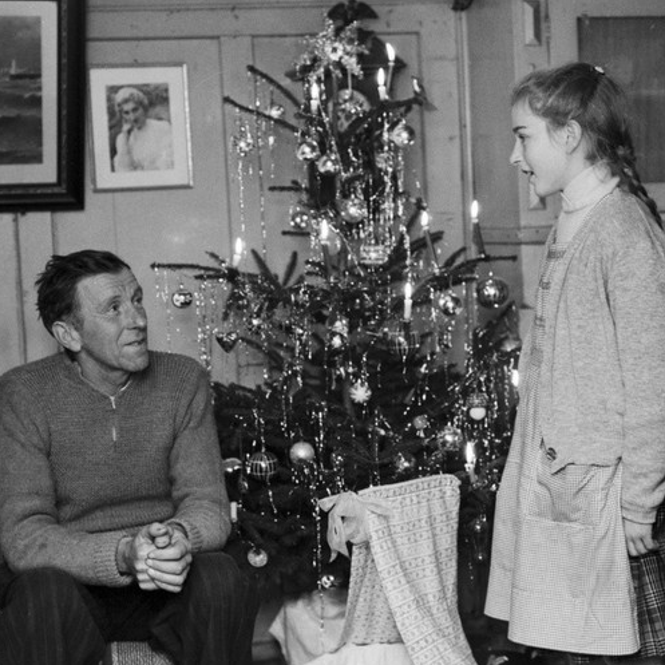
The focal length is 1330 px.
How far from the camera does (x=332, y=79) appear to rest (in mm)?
3700

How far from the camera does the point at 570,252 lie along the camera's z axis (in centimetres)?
242

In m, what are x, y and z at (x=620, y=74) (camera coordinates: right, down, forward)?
(0.84, -0.75, 3.86)

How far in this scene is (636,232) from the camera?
2.36 meters

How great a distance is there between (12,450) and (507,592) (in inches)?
43.0

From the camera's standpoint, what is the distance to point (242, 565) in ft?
10.9

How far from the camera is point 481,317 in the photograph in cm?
398

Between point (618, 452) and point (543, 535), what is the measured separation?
22 cm

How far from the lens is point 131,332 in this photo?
2.93 metres

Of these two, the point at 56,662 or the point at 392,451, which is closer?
the point at 56,662

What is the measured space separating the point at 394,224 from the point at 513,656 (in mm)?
1205

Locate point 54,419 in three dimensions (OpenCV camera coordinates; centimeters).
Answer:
(-61, 19, 291)

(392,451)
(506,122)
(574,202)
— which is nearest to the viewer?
(574,202)

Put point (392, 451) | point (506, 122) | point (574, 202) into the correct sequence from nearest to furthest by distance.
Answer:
point (574, 202) < point (392, 451) < point (506, 122)

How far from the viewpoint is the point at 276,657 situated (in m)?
3.97

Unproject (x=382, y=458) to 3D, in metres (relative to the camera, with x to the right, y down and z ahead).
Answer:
(0.12, 0.31, 3.28)

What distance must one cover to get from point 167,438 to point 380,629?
68 cm

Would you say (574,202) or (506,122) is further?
(506,122)

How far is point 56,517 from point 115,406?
272 millimetres

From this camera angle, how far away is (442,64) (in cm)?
406

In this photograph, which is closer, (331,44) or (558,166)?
(558,166)

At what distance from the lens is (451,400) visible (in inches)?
136

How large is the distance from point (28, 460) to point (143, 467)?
10.0 inches
